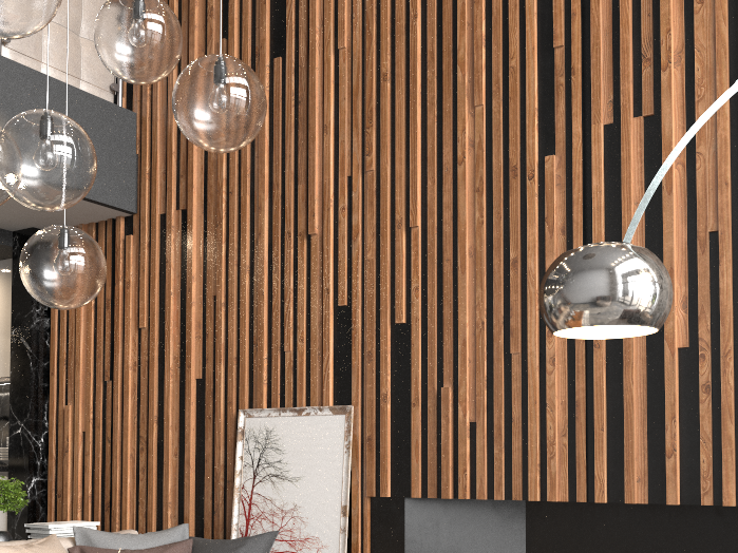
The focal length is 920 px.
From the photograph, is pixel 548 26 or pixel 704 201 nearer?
pixel 704 201

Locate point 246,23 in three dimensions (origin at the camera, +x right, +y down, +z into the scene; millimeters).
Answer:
(-672, -1362, 5314)

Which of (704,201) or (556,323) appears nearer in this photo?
(556,323)

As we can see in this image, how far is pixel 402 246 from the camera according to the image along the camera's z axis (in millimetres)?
4530

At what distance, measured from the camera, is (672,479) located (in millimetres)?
3643

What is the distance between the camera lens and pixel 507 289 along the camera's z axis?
13.9ft

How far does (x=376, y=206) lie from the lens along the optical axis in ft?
15.4

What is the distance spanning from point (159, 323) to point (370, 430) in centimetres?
159

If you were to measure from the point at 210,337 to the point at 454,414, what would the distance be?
1.57m

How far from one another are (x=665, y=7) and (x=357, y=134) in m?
1.53

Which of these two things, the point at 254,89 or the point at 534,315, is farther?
the point at 534,315

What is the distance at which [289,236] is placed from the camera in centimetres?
492

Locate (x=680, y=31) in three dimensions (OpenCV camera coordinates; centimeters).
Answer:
(127, -99, 401)

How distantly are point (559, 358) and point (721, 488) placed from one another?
0.86 m

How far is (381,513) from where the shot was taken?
4.38m

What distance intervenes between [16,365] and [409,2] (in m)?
3.22

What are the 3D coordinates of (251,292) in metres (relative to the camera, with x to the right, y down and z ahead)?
(-0.63, 0.09, 5.02)

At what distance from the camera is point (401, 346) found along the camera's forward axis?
4.46 meters

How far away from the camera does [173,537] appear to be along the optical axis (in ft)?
14.7

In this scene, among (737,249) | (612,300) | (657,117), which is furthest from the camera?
(657,117)

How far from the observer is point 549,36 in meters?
4.34

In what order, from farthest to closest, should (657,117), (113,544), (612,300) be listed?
(113,544)
(657,117)
(612,300)

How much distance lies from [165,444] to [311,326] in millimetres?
1175
